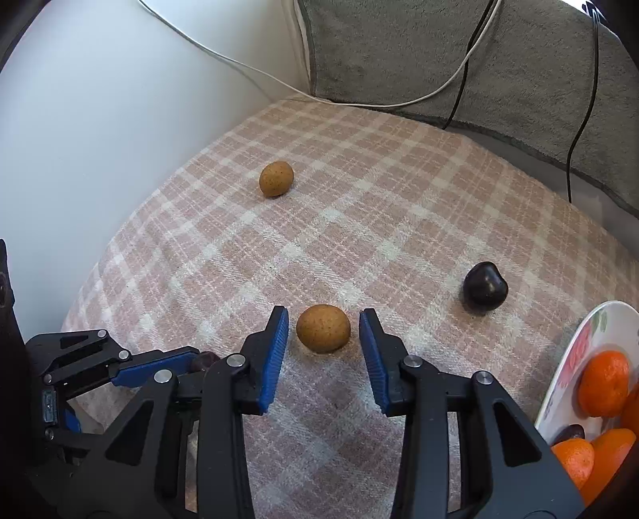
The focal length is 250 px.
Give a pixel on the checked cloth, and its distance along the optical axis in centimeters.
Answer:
(379, 208), 17.3 centimeters

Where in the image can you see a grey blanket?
(459,52)

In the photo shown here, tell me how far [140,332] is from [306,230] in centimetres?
15.1

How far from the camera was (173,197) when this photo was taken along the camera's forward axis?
8.88 inches

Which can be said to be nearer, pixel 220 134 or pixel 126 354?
pixel 126 354

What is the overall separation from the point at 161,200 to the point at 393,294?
0.250m

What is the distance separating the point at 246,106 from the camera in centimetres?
28.2

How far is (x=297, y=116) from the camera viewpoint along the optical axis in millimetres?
273

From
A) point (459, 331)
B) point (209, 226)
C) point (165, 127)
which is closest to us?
point (459, 331)

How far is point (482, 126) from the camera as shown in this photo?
0.639 feet

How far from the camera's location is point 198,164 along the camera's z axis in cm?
25.1

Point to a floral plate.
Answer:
(576, 352)

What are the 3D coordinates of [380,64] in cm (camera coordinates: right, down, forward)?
(7.1, -22.2, 22.3)

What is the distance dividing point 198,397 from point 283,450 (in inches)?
2.60

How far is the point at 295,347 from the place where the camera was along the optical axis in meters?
0.129

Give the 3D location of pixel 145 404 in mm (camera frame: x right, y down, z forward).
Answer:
(-52, 45, 49)

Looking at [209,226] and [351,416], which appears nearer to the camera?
[351,416]

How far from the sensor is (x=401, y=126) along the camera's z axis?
227mm

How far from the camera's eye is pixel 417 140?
21.1cm

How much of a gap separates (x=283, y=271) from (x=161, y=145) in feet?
0.735

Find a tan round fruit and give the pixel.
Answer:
(323, 328)
